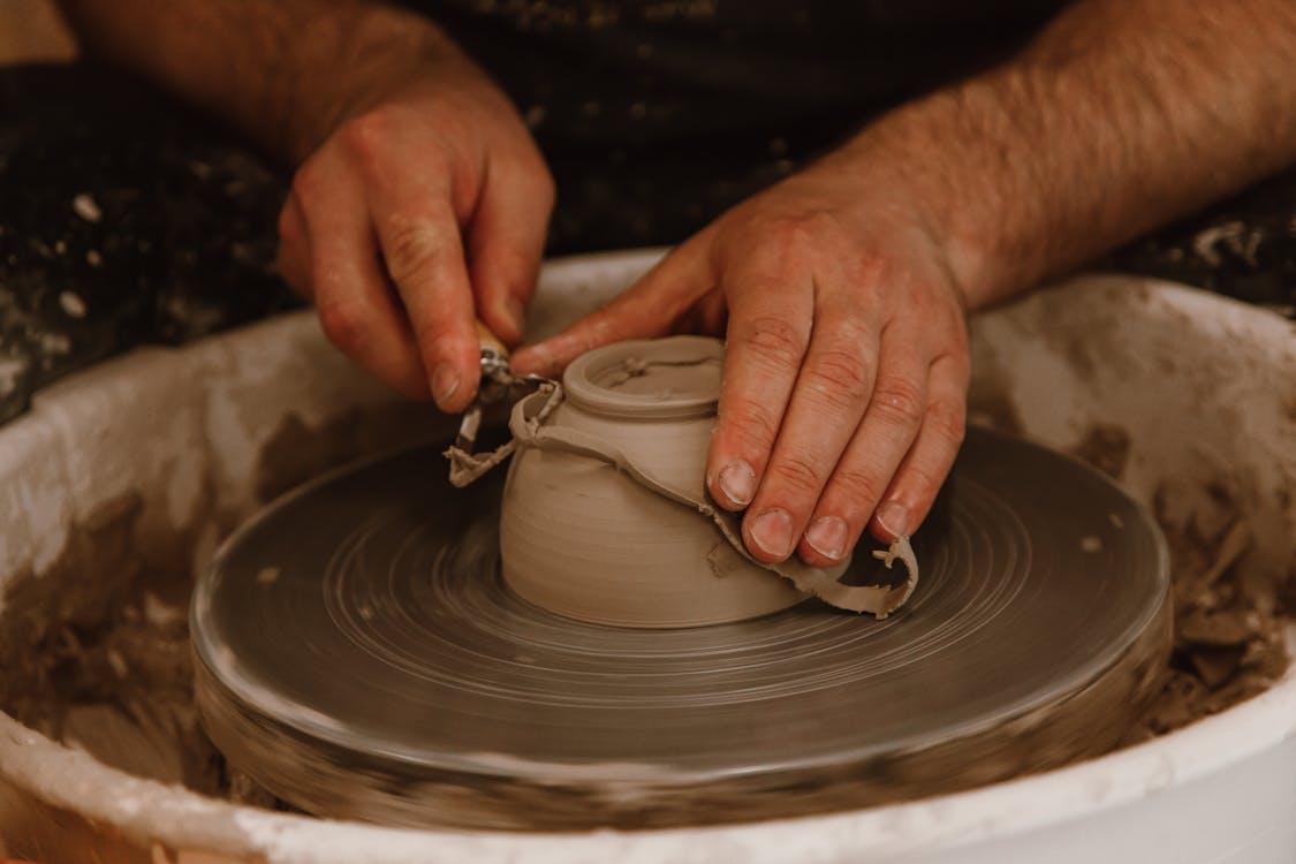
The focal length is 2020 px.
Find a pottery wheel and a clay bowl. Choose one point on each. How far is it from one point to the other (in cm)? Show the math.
Pottery wheel: pixel (690, 711), depth ~ 58.6 cm
Clay bowl: pixel (614, 502), depth ~ 62.3 cm
Gap across the image ~ 6.3 cm
Depth gap = 62.3 - 58.6 = 3.7 cm
Distance = sqrt(gap across the image**2 + depth gap**2) = sqrt(6.3**2 + 3.7**2) = 7.3 cm
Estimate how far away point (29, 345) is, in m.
0.761
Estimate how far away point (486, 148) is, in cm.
76.1
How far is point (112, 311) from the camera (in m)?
0.806
